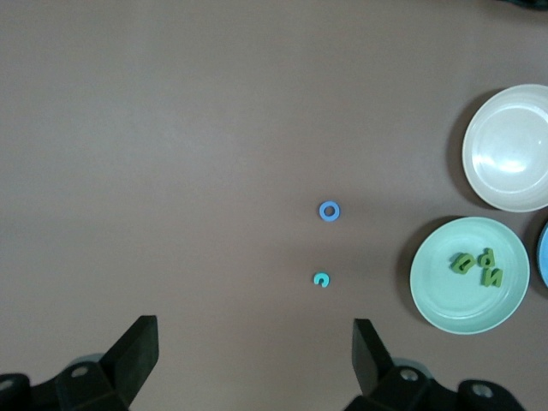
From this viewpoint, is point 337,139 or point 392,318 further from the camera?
point 392,318

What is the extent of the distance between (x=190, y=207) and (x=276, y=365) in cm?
31.1

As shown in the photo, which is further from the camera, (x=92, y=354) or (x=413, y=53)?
(x=92, y=354)

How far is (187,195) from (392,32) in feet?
1.36

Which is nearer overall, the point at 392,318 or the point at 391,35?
the point at 391,35

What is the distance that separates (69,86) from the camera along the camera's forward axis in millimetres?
517

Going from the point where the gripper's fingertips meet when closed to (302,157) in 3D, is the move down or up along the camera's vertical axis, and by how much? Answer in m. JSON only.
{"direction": "up", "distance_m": 0.146}

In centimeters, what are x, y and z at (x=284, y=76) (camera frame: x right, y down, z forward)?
(1.3, -20.9, 52.2)

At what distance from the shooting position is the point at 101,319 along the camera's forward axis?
56.2 cm

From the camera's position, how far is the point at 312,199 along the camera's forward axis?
0.55 meters

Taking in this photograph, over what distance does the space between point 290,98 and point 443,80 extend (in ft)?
0.81

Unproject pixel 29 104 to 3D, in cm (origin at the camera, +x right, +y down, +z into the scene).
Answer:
(-39.0, -16.6, 51.9)

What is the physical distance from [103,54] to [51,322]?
45.2 cm

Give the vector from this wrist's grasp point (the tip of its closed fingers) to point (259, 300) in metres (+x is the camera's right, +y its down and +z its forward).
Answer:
(-0.018, 0.093, 0.399)

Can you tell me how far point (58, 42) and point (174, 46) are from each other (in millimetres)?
178

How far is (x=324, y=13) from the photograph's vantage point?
51.2 centimetres

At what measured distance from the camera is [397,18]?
515 mm

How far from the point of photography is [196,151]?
0.53m

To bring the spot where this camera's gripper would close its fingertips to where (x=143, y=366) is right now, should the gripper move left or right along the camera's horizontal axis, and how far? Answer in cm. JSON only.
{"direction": "left", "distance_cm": 4.4}

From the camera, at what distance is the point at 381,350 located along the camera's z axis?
0.398 ft

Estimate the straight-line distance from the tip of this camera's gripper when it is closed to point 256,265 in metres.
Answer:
0.39

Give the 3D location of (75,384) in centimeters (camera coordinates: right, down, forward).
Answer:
(-5.9, 5.2, 9.7)

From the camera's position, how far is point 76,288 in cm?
55.5

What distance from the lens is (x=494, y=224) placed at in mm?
531

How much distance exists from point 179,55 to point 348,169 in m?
0.32
